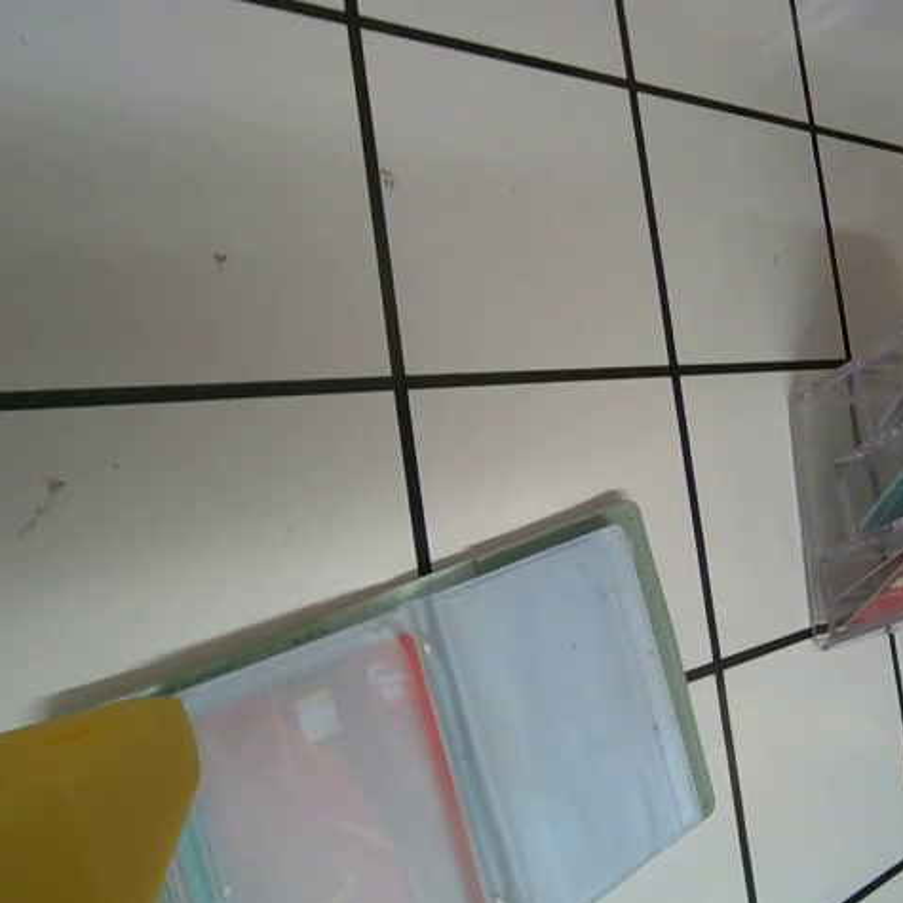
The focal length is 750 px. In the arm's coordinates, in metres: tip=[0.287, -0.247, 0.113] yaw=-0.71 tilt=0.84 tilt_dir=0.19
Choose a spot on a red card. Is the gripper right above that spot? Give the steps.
Red card: pixel (346, 763)
Where the gripper would land: (311, 666)
Error right in the picture ≈ 0.010 m
Error up in the picture ≈ -0.023 m
Picture right, in the arm's axes = (cos(yaw), sin(yaw)) = (cos(-0.71), sin(-0.71)) = (0.758, -0.652)
Picture up, in the arm's axes = (-sin(yaw), cos(yaw)) = (0.652, 0.758)
Move = error right × picture right + error up × picture up = 0.010 × (0.758, -0.652) + (-0.023) × (0.652, 0.758) = (-0.007, -0.024) m
Target = tip + move = (0.287, -0.247) + (-0.007, -0.024) = (0.280, -0.271) m
Distance to move = √((-0.007)² + (-0.024)²) = 0.025 m
Lined up (within 0.02 m)? 0.025 ≥ 0.02, so no
